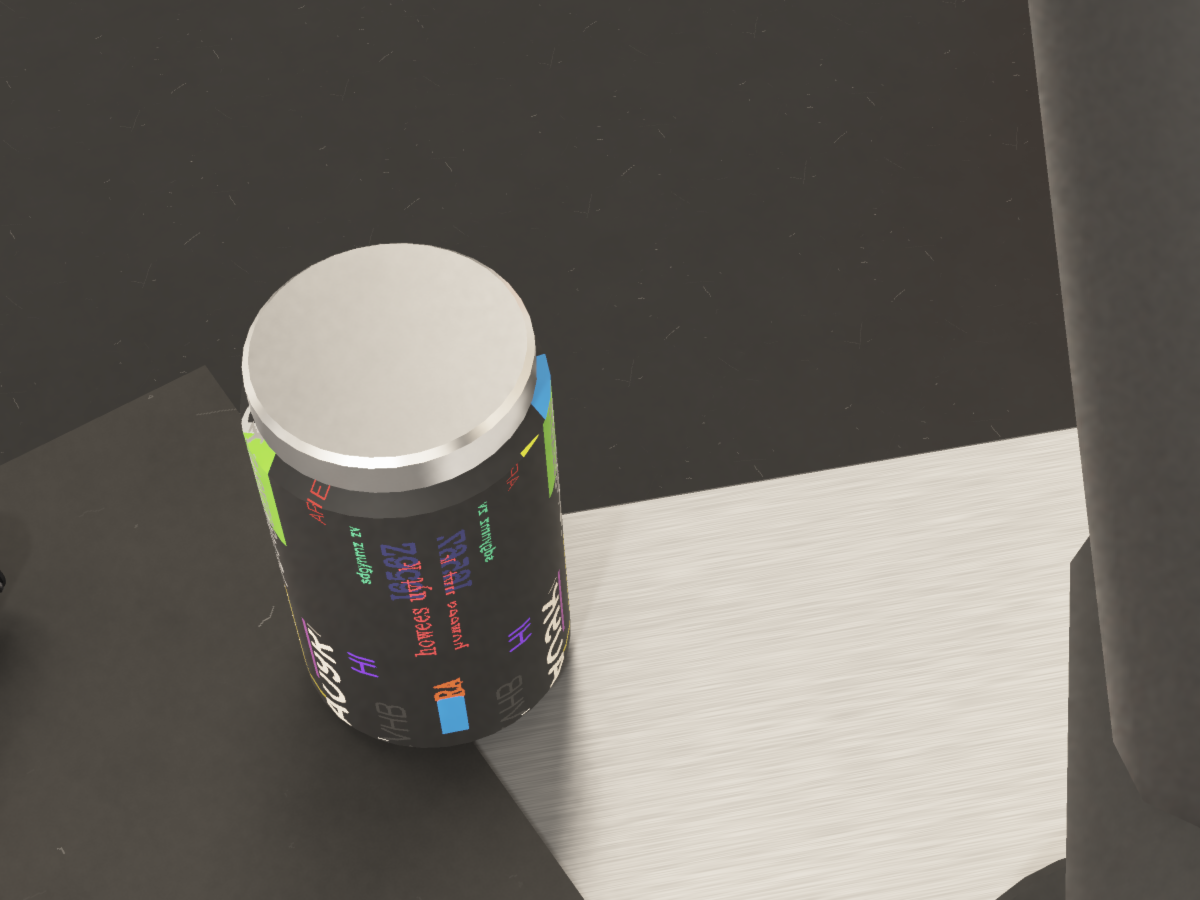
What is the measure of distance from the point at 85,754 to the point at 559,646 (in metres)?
0.157

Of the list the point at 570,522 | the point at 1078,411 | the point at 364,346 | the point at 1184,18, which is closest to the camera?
the point at 1184,18

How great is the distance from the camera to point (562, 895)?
25.96 inches

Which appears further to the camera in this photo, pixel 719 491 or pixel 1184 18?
pixel 719 491

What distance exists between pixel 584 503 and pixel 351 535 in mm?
1314

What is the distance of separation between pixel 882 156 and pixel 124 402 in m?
0.782

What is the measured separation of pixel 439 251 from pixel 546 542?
9.3cm

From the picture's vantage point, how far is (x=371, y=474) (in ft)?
1.888

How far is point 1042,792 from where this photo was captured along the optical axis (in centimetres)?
67.7

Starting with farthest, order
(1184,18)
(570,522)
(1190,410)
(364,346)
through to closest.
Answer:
(570,522)
(364,346)
(1190,410)
(1184,18)

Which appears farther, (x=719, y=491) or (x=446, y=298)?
(x=719, y=491)

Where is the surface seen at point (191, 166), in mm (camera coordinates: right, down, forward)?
(-414, -287, 2179)

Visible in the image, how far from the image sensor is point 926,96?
86.80 inches

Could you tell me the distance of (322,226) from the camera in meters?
2.122

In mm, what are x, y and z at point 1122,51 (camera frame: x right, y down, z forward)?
(66, -51, 273)

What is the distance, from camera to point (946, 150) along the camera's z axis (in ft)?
7.076

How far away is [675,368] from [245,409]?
1.401m

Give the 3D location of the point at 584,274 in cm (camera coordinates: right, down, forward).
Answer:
(-1.5, -16.9, 207.2)

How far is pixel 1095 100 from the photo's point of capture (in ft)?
0.936

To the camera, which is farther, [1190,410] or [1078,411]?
[1078,411]

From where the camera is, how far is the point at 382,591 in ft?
2.017

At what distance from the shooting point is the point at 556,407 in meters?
1.974

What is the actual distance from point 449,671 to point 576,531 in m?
0.108
